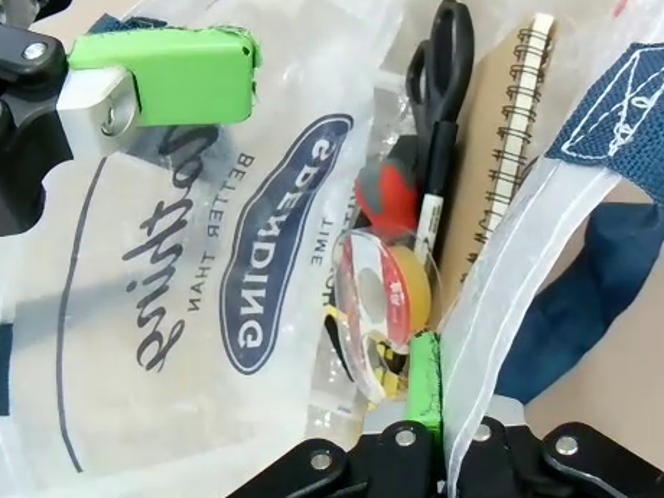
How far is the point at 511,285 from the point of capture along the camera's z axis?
10.0 cm

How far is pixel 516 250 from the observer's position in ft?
0.331

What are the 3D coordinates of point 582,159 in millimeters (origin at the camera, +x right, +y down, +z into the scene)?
(46, -17, 89)

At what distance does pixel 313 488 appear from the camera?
0.292 feet

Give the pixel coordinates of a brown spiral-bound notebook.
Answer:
[503, 166]

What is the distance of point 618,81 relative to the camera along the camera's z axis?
0.088 m

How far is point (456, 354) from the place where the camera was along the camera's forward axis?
0.111m

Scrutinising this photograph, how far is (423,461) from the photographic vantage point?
0.093 m

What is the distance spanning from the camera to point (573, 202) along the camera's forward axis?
0.293ft

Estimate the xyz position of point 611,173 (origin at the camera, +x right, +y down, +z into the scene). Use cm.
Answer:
(4.9, -1.3, 8.3)

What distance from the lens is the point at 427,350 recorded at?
0.124 metres

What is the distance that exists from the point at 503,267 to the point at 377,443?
0.044 m
